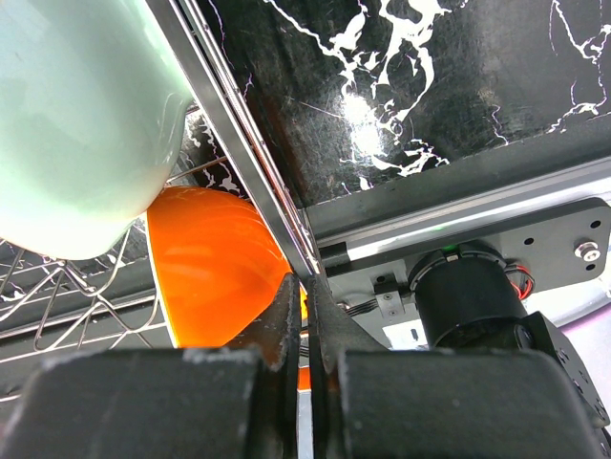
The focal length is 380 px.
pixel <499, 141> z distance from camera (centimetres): 21
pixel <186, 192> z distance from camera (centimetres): 18
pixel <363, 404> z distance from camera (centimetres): 3
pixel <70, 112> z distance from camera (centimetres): 11
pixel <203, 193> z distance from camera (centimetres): 18
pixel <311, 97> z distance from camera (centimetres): 20
